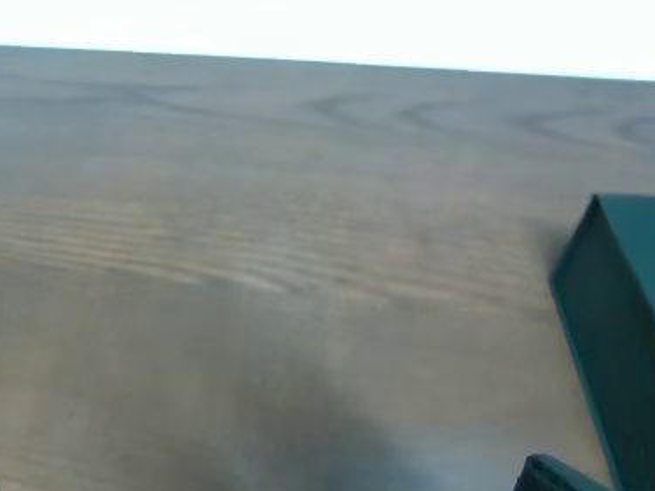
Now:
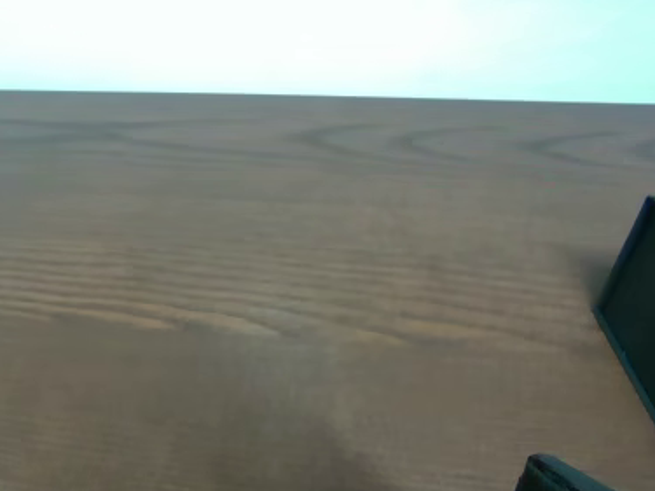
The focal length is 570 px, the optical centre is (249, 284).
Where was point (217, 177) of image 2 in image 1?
[239, 144]
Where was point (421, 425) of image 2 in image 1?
[396, 369]
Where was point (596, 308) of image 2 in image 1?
[551, 278]
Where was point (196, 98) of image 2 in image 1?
[221, 61]
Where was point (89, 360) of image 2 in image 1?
[136, 309]
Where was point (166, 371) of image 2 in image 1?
[198, 319]
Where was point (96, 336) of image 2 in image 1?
[141, 288]
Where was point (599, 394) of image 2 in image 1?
[541, 350]
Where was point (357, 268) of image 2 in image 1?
[356, 236]
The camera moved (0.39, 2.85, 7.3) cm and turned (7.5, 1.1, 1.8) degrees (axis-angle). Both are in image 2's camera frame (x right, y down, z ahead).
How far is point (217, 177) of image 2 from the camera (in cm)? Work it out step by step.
In image 1: (239, 144)
Lens distortion: small
Corrected for the turn = (239, 144) rotated by (-7.5, -1.1, -1.8) degrees = (225, 222)
Shift in y = 222 - 177 = 45 px
Pixels from centre = 222 - 284 = -62 px
Depth = (focal length * move down - pixels from centre * move ahead) / shift = (570 * 2.85 - (-62) * 7.3) / 45 = (1624.5 - (-452.6)) / 45 = 2077.1 / 45 = 46.2 cm
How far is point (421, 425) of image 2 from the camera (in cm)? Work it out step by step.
In image 1: (396, 369)
Lens distortion: small
Corrected for the turn = (396, 369) rotated by (-7.5, -1.1, -1.8) degrees = (392, 442)
Shift in x = 392 - 421 = -29 px
Pixels from centre = 392 - 249 = 143 px
Depth = (focal length * move right - pixels from centre * move ahead) / shift = (570 * 0.39 - 143 * 7.3) / (-29) = (222.3 - 1043.9) / (-29) = -821.6 / (-29) = 28.3 cm
